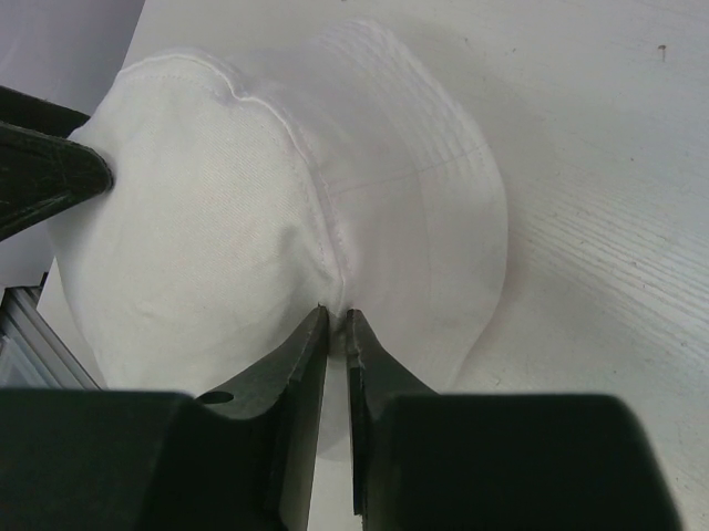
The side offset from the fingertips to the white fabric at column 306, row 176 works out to 0.4in left.
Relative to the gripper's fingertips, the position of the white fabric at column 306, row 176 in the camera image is higher.
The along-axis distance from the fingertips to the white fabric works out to 1.1in.
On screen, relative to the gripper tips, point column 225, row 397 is lower.
